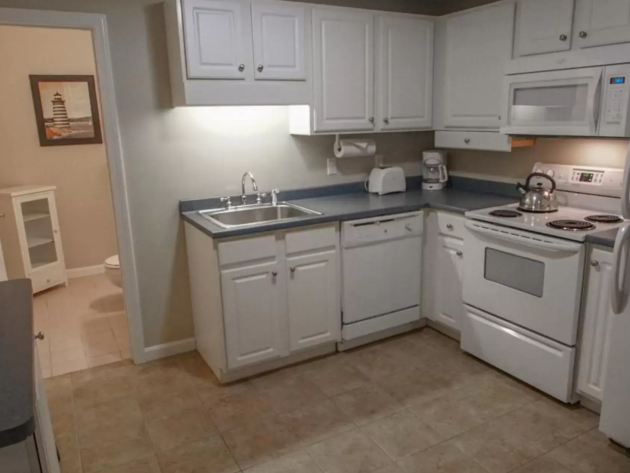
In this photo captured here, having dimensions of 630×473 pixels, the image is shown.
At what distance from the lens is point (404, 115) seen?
3565 millimetres

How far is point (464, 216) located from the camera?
3.06 meters

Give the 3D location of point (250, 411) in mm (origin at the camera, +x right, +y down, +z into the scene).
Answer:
(-342, 938, 2737)

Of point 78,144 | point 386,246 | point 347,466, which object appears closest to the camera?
point 347,466

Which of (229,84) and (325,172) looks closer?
(229,84)

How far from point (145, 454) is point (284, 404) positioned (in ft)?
2.43

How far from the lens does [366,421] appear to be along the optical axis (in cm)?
260

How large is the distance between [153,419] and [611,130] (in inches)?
109

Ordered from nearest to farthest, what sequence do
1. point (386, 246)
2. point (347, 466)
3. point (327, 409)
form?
point (347, 466)
point (327, 409)
point (386, 246)

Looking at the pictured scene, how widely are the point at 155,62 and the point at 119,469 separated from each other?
2.17m

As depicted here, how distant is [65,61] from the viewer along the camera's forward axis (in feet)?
15.6

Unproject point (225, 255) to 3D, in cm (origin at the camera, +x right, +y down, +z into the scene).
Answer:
(-48, 10, 281)

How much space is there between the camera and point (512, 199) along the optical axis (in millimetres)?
3447

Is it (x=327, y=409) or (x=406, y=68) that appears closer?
(x=327, y=409)

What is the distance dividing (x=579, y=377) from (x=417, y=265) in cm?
123

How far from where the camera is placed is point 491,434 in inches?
96.4

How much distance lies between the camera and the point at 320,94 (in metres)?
3.23

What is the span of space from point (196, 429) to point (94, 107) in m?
3.51

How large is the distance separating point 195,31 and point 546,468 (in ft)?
9.03

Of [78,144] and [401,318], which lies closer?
[401,318]

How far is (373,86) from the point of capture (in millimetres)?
3408

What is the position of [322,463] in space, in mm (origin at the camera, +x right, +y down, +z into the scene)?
(39, 1030, 2299)

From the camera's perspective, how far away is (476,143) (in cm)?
340
